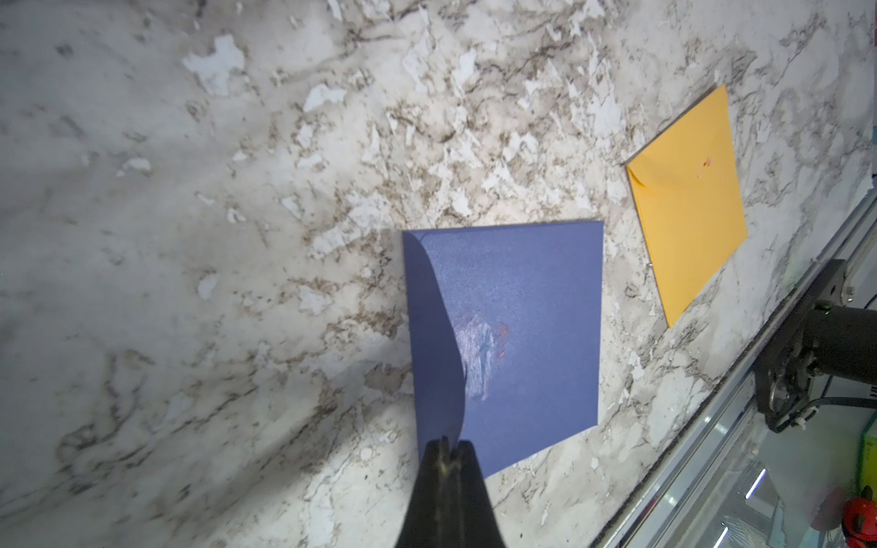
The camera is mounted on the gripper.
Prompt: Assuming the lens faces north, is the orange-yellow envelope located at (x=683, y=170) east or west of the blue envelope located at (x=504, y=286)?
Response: east

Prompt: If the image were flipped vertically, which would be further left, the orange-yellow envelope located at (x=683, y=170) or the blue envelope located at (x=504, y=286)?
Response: the blue envelope

